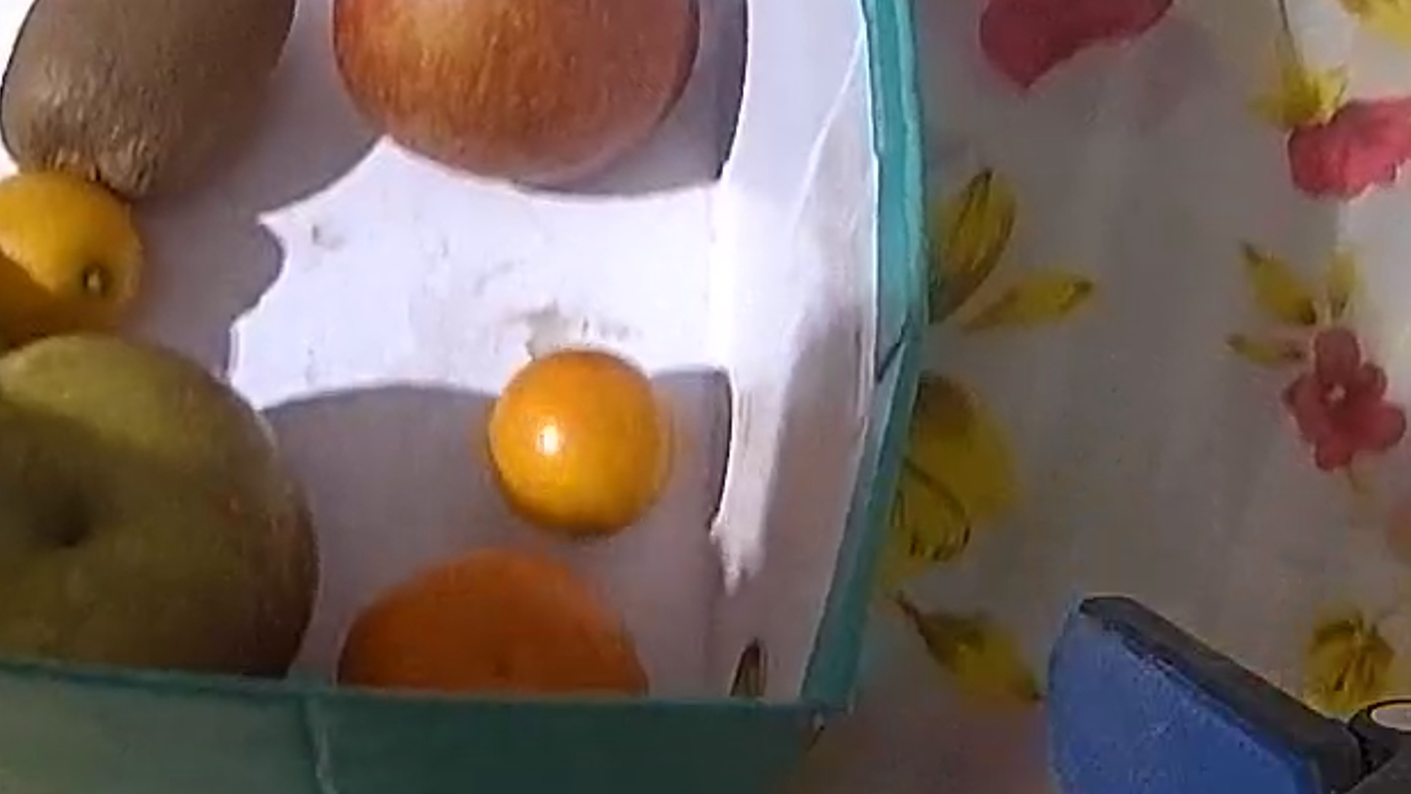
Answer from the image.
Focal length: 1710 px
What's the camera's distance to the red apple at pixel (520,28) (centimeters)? roughly 28 cm
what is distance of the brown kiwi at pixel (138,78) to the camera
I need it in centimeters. roughly 29 cm
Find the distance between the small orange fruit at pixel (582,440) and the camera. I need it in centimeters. roughly 27 cm
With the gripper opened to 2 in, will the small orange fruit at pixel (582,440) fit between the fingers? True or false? true
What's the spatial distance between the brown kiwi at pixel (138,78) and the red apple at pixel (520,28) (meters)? roughly 0.07 m
